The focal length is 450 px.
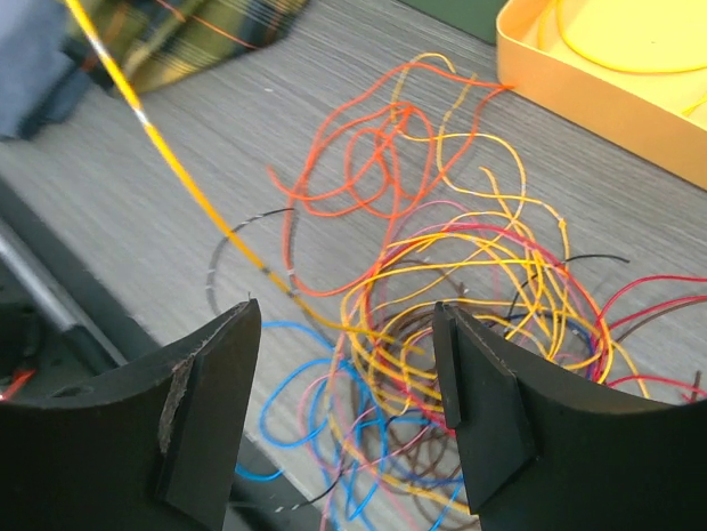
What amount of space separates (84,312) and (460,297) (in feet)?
1.017

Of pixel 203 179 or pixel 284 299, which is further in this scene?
pixel 203 179

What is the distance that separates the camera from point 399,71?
1.161 feet

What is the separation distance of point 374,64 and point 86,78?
0.937ft

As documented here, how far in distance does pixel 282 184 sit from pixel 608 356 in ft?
0.841

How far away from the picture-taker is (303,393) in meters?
0.310

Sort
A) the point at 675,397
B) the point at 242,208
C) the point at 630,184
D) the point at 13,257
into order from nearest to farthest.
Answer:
the point at 675,397 → the point at 630,184 → the point at 242,208 → the point at 13,257

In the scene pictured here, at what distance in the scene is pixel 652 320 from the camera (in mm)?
267

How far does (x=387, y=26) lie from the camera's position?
367 mm

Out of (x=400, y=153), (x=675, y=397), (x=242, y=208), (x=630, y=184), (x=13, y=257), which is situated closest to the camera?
(x=675, y=397)

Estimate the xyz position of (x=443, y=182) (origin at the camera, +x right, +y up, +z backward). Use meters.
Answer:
(0.065, 0.060, -0.322)

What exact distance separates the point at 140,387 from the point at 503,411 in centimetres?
6.7

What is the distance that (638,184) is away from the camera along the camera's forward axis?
0.946 ft

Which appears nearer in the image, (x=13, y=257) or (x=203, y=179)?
(x=203, y=179)

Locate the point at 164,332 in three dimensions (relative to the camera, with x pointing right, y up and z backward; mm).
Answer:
(-148, -53, -349)

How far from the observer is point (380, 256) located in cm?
32.0

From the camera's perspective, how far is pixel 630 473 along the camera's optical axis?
0.052 m

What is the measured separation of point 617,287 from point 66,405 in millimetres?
298

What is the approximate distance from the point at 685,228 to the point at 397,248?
0.182 metres

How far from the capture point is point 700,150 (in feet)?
0.806

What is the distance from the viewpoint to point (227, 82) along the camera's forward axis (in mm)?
395

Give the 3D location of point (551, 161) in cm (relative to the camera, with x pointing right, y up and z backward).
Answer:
(13.7, 7.2, -30.6)
